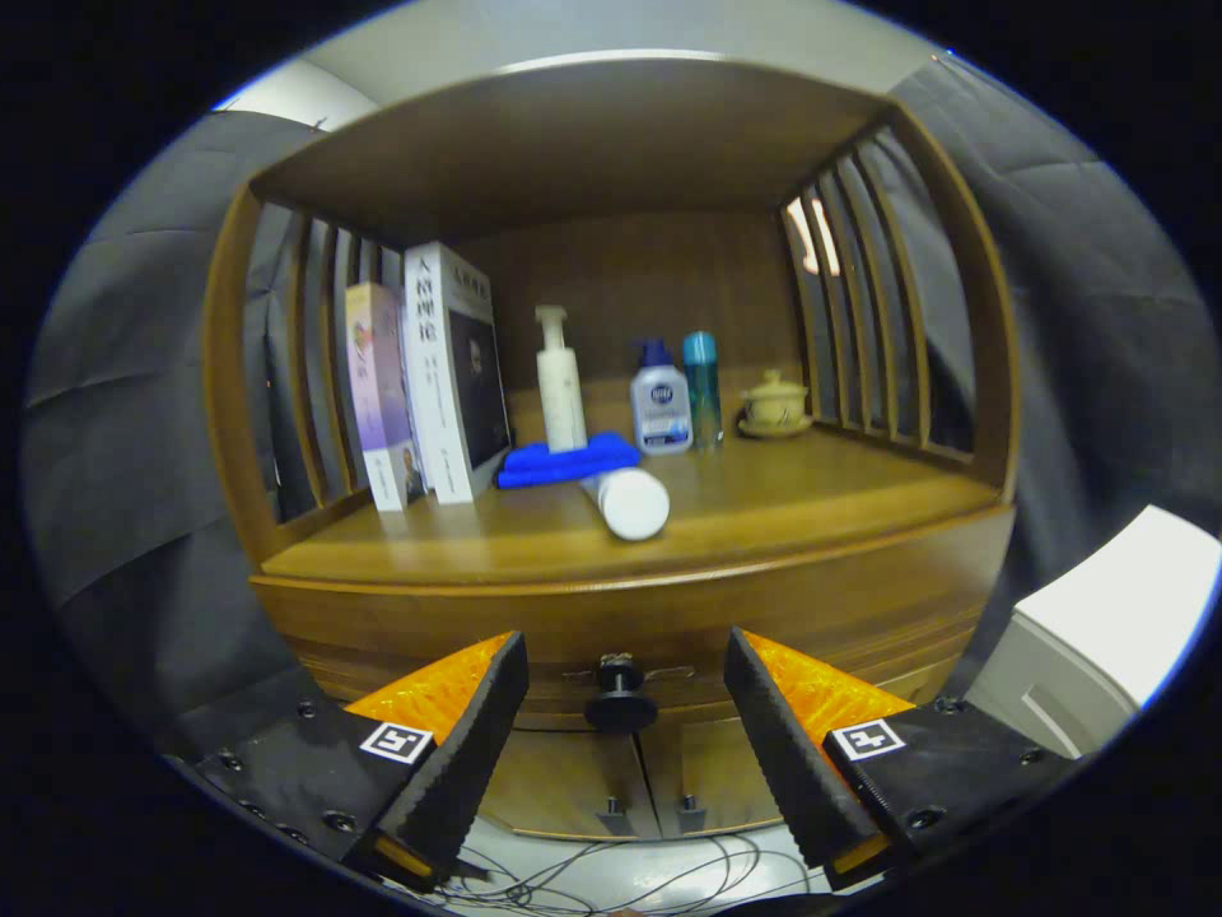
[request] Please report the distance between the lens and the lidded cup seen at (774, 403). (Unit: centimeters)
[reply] I'd say 43.5 cm.
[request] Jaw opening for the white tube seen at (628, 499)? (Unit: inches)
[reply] It measures about 1.5 in.
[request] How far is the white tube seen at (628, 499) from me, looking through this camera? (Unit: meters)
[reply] About 0.223 m.
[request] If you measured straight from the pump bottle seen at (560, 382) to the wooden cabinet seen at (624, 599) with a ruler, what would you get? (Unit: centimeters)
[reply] ~29.4 cm
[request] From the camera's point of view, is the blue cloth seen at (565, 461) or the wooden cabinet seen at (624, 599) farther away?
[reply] The blue cloth is farther.
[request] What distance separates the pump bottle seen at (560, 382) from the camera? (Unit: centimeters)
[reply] Maybe 41.8 cm.
